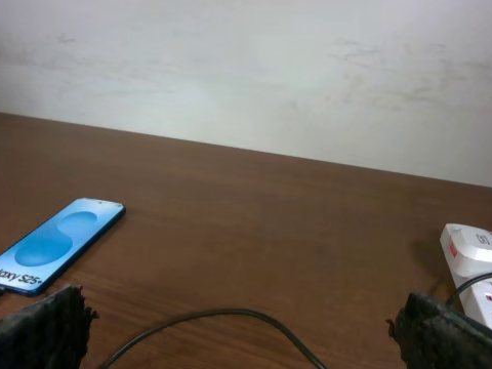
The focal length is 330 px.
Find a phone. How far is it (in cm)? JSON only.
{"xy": [25, 271], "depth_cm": 32.6}
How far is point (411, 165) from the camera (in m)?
0.584
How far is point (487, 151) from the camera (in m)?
0.540
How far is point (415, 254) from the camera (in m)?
0.394
